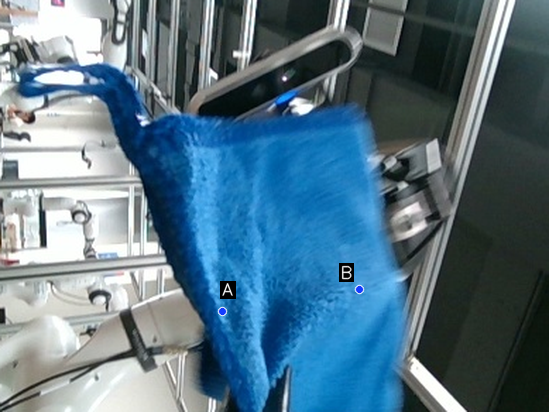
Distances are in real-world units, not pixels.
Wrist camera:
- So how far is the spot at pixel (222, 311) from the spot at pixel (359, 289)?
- 60mm
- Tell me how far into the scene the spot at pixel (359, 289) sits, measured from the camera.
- 199mm
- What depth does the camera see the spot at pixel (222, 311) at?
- 160mm
